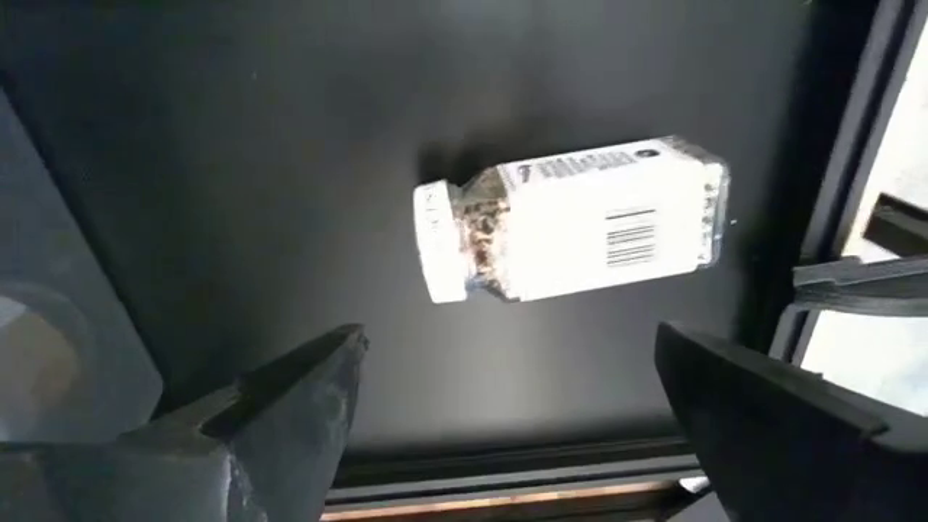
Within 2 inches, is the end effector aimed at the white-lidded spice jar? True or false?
True
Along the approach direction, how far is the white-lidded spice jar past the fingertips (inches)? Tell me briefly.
Roughly 2.6 inches ahead of the tips.
